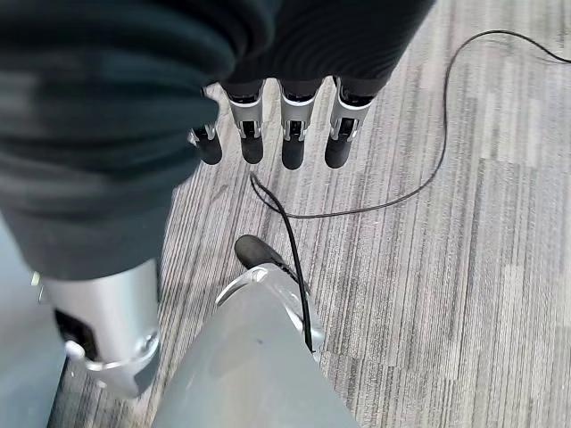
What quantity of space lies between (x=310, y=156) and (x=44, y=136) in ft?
1.900

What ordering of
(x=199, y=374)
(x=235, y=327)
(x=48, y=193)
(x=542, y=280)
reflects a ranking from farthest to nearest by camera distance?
1. (x=542, y=280)
2. (x=235, y=327)
3. (x=199, y=374)
4. (x=48, y=193)

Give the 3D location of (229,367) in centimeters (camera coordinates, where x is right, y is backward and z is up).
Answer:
(-2.0, -13.3, -6.6)

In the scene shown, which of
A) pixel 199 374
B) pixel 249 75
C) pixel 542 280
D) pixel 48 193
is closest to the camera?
pixel 48 193

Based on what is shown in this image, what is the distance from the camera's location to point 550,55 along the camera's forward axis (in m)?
0.583

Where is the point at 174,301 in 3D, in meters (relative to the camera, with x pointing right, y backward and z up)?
(-0.196, -0.567, -0.150)

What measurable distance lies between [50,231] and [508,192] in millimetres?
720

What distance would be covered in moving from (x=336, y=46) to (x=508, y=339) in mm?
667

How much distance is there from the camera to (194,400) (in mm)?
119

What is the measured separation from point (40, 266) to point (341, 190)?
0.564 meters

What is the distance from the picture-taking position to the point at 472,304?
539 mm

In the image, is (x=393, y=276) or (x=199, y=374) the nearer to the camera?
(x=199, y=374)

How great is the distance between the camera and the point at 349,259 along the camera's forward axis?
1.860 ft

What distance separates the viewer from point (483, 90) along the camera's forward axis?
58.9 centimetres

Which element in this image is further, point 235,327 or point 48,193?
point 235,327

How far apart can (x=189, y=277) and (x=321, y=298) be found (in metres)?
0.269

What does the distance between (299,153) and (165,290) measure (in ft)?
1.618

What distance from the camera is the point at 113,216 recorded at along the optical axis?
6.2 centimetres

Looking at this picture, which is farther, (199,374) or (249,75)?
(199,374)

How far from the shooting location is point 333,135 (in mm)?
164

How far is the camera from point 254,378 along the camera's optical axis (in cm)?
12.2

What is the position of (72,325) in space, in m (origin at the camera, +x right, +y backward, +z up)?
(-0.051, -0.072, -0.025)

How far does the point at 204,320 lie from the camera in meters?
0.558
